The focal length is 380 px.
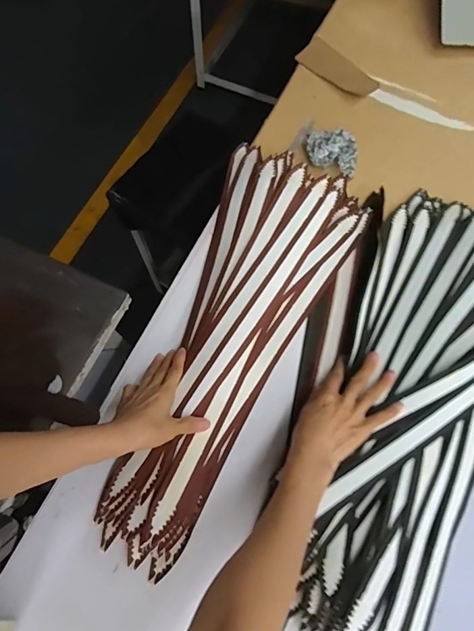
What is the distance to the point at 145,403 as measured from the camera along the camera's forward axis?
1.461ft

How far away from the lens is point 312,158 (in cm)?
66.6

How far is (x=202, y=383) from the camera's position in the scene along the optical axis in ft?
1.649

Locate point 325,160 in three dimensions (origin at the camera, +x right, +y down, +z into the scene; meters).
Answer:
(0.153, -0.270, 0.667)

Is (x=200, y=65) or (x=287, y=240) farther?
(x=200, y=65)

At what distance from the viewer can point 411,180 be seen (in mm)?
685

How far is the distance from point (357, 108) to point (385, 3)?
1.015ft

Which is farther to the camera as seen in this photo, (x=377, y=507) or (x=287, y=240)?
(x=287, y=240)

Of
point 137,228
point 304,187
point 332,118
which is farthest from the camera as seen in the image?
point 137,228

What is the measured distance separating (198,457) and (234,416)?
6.9 cm

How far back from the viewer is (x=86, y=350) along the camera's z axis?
1.410 feet

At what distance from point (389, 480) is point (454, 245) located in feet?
1.216

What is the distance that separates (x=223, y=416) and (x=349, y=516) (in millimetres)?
193

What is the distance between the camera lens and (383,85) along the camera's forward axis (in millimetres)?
753

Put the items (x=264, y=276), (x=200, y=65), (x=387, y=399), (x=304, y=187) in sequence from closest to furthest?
(x=387, y=399), (x=264, y=276), (x=304, y=187), (x=200, y=65)

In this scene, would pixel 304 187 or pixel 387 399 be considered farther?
pixel 304 187

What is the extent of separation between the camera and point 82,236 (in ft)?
4.954

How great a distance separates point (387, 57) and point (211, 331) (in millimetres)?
681

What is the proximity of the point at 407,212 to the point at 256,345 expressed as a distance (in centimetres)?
35.0

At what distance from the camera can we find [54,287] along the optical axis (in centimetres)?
45.9

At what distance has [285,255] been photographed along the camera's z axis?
0.587 m

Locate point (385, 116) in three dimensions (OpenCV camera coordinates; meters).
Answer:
(0.280, -0.376, 0.728)

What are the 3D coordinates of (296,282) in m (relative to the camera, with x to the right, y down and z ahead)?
(0.092, -0.050, 0.590)
